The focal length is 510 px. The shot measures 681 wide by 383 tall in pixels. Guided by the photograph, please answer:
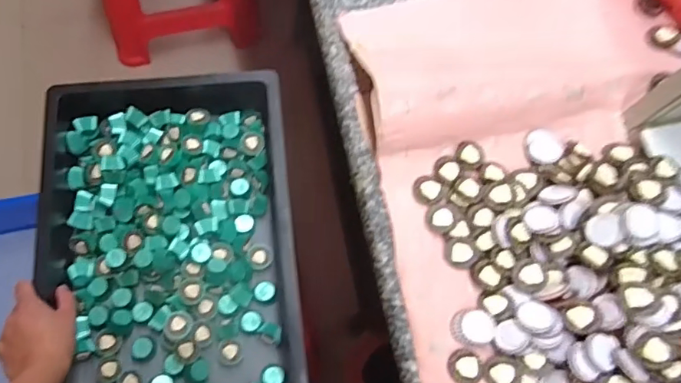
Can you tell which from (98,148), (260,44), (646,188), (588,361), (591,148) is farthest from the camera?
(260,44)

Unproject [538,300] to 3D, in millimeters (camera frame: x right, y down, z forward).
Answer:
(161, 90, 447)

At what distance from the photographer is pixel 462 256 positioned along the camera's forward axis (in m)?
0.467

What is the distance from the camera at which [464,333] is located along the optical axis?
444 millimetres

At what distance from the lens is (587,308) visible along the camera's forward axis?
43.6cm

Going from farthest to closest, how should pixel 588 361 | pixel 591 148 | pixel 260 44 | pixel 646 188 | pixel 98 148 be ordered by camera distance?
pixel 260 44, pixel 98 148, pixel 591 148, pixel 646 188, pixel 588 361

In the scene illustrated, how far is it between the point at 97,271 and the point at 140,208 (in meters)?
0.100

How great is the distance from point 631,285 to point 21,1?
157.0 cm

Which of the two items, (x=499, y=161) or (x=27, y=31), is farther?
(x=27, y=31)

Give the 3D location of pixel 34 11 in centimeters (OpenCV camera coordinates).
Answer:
(-87.5, -51.6, 136.4)

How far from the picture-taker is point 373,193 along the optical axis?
49.1 cm

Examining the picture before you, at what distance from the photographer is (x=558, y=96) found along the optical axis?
0.530 metres

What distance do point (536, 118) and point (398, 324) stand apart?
245mm

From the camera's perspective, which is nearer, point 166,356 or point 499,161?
point 499,161

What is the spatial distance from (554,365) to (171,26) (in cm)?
114.7

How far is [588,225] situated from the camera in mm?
467

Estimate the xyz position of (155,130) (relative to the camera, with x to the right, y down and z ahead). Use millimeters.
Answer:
(-267, -87, 705)

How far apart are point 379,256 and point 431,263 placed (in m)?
0.046

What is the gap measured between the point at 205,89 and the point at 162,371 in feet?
1.280

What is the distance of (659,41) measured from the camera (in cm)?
58.3

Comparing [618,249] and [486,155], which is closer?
[618,249]

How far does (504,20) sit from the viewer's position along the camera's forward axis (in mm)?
561

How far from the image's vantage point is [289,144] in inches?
53.10
